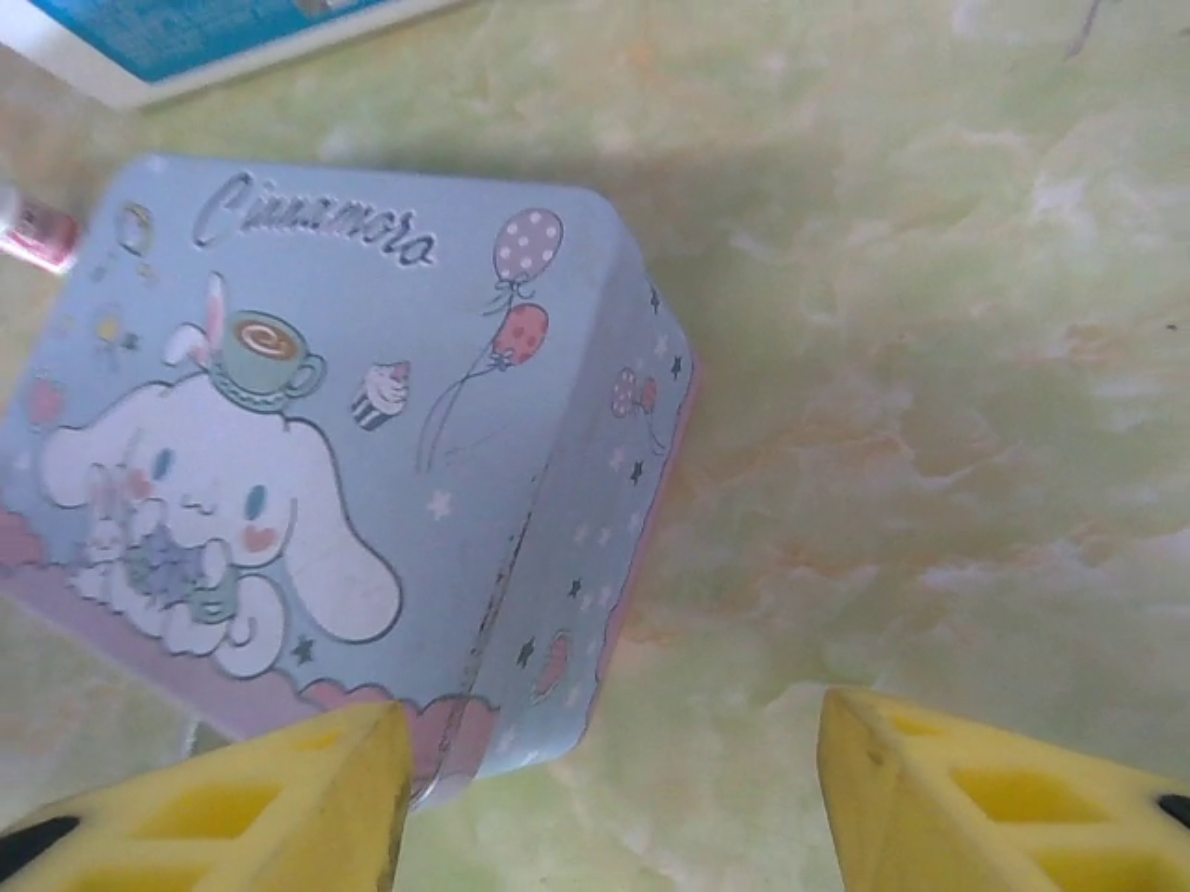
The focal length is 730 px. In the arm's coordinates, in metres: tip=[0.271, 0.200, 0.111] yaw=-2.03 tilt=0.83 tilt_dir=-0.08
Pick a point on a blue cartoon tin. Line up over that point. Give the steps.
Blue cartoon tin: pixel (341, 435)
Where the gripper would land: (765, 707)
Offset right in the picture ≈ -0.071 m
Offset up in the picture ≈ 0.058 m
Picture right, in the arm's axes = (cos(yaw), sin(yaw)) = (cos(-2.03), sin(-2.03)) = (-0.443, -0.896)
Picture up, in the arm's axes = (-sin(yaw), cos(yaw)) = (0.896, -0.443)
Move = offset right × picture right + offset up × picture up = -0.071 × (-0.443, -0.896) + 0.058 × (0.896, -0.443) = (0.083, 0.038) m
New position = tip + move = (0.271, 0.200) + (0.083, 0.038) = (0.354, 0.238) m
Distance to move = √(0.083² + 0.038²) = 0.091 m
Lined up already (within 0.02 m)? 0.091 ≥ 0.02, so no
